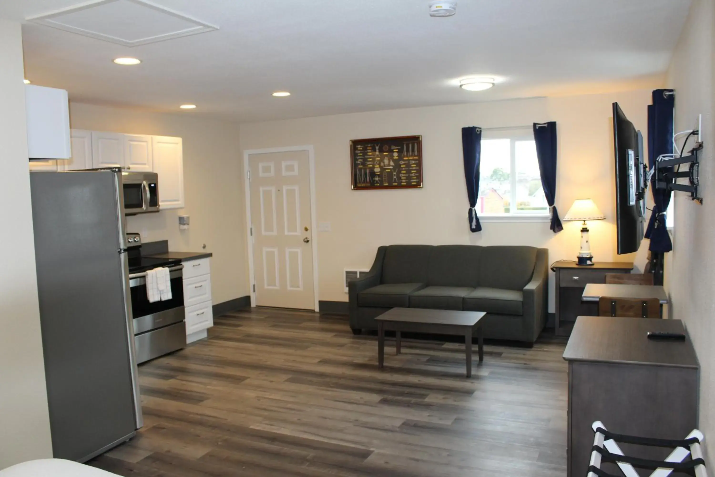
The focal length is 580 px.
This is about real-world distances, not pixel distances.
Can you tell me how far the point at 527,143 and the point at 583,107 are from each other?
65cm

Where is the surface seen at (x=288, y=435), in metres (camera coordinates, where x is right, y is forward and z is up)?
(-0.44, 3.72, -1.26)

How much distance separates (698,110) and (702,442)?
150 cm

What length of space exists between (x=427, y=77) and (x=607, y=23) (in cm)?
169

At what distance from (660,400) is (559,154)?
3.94 m

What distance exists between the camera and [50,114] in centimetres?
320

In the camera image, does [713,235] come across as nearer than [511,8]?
Yes

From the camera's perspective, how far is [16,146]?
2.99 metres

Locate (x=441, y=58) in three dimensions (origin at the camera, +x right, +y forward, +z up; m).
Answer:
(0.59, 4.10, 1.27)

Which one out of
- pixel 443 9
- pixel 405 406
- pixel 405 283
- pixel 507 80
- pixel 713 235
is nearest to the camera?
pixel 713 235

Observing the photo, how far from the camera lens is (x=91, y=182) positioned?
11.1ft

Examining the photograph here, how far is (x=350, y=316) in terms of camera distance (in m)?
6.19

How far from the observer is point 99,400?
3.48 metres

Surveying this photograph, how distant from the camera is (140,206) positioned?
5539 millimetres

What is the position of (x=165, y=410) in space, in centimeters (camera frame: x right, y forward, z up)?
(-140, 424, -125)

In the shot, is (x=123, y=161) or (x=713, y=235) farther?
(x=123, y=161)

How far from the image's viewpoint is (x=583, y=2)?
116 inches

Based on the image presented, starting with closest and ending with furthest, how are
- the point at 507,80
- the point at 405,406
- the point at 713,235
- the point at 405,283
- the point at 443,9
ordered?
the point at 713,235, the point at 443,9, the point at 405,406, the point at 507,80, the point at 405,283

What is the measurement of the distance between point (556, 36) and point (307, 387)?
3090 millimetres

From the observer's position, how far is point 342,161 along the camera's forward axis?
23.3ft

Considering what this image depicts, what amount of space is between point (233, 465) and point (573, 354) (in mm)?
1979

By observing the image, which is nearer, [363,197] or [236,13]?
[236,13]

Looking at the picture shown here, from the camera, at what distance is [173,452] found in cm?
353
